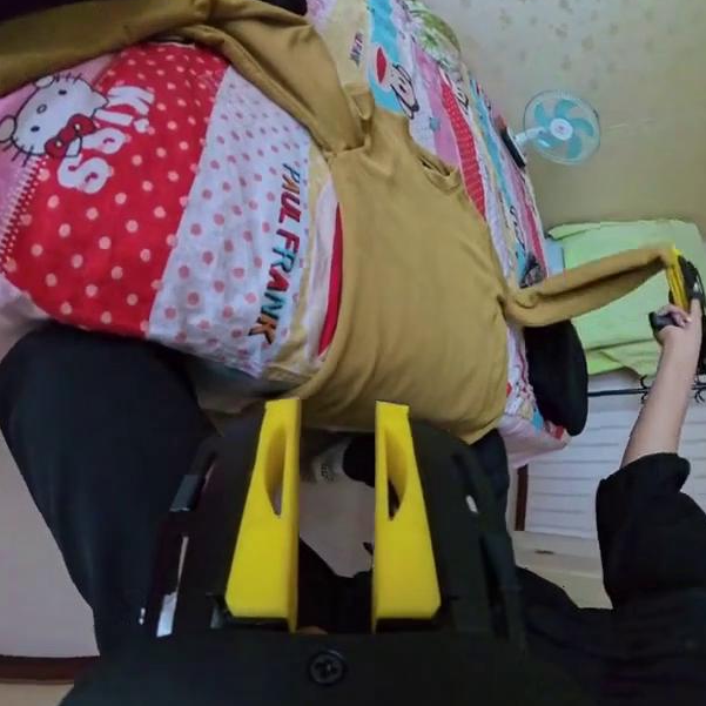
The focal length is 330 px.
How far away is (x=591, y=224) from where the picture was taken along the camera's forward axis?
185.2 centimetres

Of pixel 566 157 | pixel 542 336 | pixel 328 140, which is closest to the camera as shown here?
pixel 328 140

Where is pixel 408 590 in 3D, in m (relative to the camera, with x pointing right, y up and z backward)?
(0.012, -0.049, -0.057)

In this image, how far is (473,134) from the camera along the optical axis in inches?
35.28

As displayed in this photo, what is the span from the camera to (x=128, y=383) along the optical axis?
0.637 ft

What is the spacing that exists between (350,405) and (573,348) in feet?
2.46

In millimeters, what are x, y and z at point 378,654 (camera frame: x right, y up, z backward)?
(5, -49, -40)

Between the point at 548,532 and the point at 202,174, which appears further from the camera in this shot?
the point at 548,532

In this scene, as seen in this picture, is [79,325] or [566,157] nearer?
[79,325]

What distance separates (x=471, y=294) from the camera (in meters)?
0.54

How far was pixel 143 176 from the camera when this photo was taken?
0.19 metres

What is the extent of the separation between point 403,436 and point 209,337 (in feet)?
0.65

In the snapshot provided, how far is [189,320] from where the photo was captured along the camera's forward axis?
0.23 m

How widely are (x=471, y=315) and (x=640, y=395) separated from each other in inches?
84.23

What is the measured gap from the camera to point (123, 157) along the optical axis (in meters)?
0.18

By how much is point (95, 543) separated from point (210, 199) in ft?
0.81

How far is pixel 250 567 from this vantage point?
60mm

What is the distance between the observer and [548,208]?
1.89 m

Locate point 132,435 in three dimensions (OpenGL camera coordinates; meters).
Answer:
(-0.141, -0.048, -0.179)

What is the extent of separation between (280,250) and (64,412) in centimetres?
20.3

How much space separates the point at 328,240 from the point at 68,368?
9.64 inches

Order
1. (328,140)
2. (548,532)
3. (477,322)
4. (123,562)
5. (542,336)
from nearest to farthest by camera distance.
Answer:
(123,562), (328,140), (477,322), (542,336), (548,532)

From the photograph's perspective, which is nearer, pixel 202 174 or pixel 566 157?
pixel 202 174
